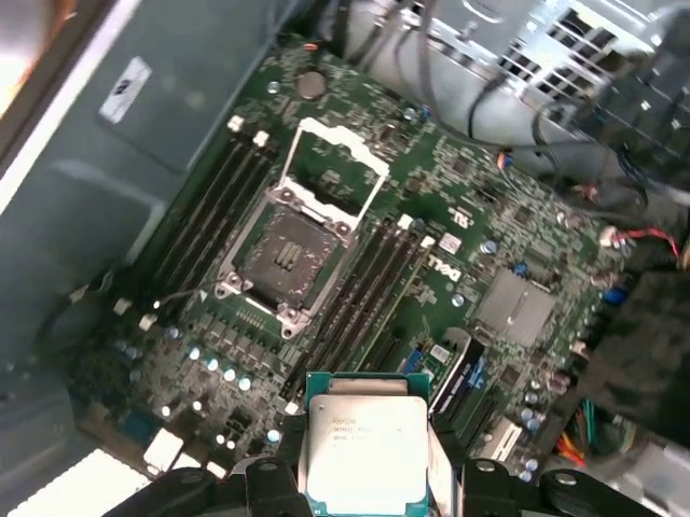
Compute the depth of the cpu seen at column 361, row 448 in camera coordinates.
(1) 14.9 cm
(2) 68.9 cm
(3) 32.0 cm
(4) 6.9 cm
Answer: 1
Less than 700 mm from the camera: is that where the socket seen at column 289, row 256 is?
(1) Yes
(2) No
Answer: 1
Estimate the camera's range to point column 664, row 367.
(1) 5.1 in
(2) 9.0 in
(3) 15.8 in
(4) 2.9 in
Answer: 2
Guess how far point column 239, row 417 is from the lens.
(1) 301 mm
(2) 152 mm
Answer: 1
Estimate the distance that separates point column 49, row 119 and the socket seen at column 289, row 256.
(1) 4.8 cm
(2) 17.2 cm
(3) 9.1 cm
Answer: 2
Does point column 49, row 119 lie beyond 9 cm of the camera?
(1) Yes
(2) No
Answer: 1
